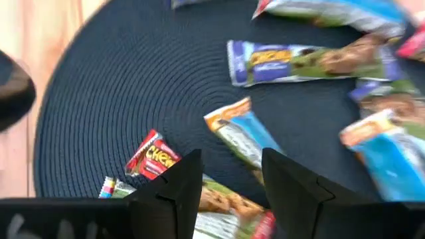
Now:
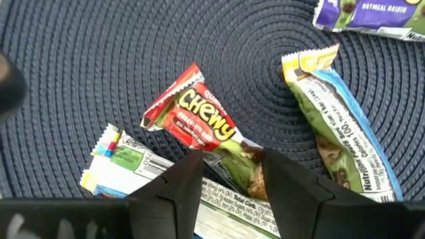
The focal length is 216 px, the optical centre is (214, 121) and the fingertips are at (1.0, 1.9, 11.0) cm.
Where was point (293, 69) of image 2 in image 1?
[217, 120]
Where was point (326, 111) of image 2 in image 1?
[239, 146]
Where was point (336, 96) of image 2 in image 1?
[244, 134]
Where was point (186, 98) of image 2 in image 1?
[149, 152]
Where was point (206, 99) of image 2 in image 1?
[162, 150]
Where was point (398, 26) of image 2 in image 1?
[284, 76]
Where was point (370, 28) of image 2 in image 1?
[270, 80]
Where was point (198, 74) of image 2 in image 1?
[157, 137]
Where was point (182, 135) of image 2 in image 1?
[151, 175]
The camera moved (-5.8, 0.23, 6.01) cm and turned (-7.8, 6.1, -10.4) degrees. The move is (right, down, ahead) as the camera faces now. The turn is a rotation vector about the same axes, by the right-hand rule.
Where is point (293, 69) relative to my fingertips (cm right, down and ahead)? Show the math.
Same point in image 1: (217, 120)
Lens distortion: small
With the camera's turn undone = (217, 120) rotated by (7.8, -6.1, 10.4) degrees = (197, 89)
Shift in x = 197 - 293 = -96 px
Pixels from centre = 197 - 214 = -17 px
Depth = (focal length * move right - pixels from centre * move ahead) / shift = (216 * (-5.8) - (-17) * 6.01) / (-96) = (-1252.8 - (-102.17)) / (-96) = -1150.63 / (-96) = 12.0 cm
Right of the camera = (x - centre x) * depth / focal length = (293 - 214) * 12.0 / 216 = 4.4 cm
Down from the camera = (y - centre y) * depth / focal length = (69 - 121) * 12.0 / 216 = -2.9 cm
From the fingertips = (right, down, depth) - fingertips = (4.4, -2.9, 12.0) - (1.0, 1.9, 11.0) = (3.4, -4.8, 1.0) cm
Would the fingertips close on that exact spot? no
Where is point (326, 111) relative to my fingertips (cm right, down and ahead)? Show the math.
Same point in image 1: (239, 146)
Lens distortion: small
With the camera's turn undone = (239, 146) rotated by (7.8, -6.1, 10.4) degrees = (214, 119)
Shift in x = 214 - 326 = -112 px
Pixels from centre = 214 - 214 = 0 px
Depth = (focal length * move right - pixels from centre * move ahead) / shift = (216 * (-5.8) - 0 * 6.01) / (-112) = (-1252.8 - 0) / (-112) = -1252.8 / (-112) = 11.2 cm
Right of the camera = (x - centre x) * depth / focal length = (326 - 214) * 11.2 / 216 = 5.8 cm
Down from the camera = (y - centre y) * depth / focal length = (111 - 121) * 11.2 / 216 = -0.5 cm
From the fingertips = (right, down, depth) - fingertips = (5.8, -0.5, 11.2) - (1.0, 1.9, 11.0) = (4.8, -2.4, 0.2) cm
Would the fingertips close on that exact spot? no
